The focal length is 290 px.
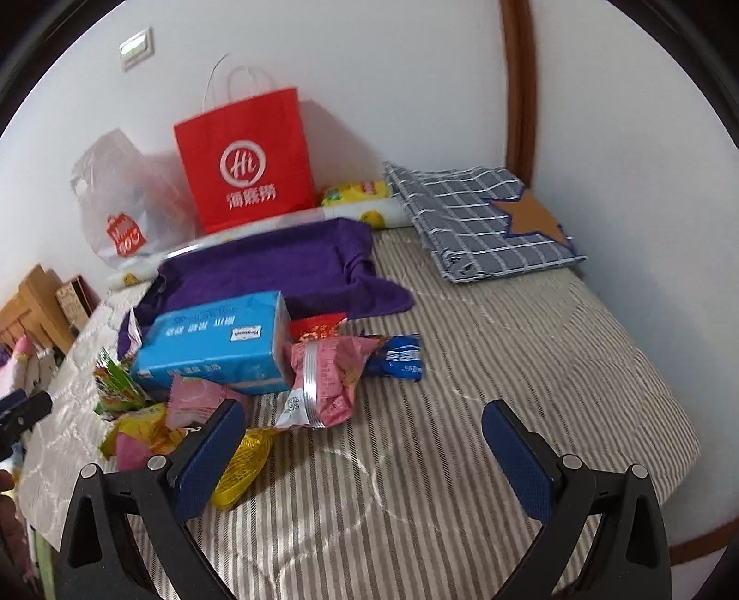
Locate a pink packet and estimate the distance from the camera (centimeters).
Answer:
(326, 381), 18.8 centimeters

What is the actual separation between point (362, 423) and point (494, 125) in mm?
665

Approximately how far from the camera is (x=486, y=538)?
0.450ft

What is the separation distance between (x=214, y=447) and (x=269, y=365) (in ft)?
0.459

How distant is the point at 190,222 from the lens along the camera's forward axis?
1.570ft

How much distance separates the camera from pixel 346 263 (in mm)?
336

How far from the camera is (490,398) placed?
0.219 m

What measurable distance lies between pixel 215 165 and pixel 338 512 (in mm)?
528

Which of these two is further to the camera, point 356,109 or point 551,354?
point 356,109

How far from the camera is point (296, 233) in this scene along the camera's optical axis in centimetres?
44.2

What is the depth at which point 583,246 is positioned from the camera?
41.8 centimetres

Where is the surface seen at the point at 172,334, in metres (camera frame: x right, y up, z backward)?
(-0.183, -0.013, -0.226)

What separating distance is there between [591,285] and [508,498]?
0.465 m

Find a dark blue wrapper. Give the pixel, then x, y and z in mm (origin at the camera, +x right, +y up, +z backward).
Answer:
(400, 358), at (31, -33, -247)

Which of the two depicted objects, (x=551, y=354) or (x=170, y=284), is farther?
(x=170, y=284)

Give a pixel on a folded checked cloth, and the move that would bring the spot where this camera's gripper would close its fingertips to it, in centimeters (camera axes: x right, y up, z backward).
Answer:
(481,221), offset (18.2, 19.3, -27.5)

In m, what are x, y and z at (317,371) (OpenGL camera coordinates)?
(-0.032, -0.035, -0.191)

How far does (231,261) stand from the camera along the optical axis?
0.439 metres

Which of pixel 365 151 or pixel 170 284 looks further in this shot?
pixel 365 151

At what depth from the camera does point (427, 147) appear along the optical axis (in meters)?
0.526
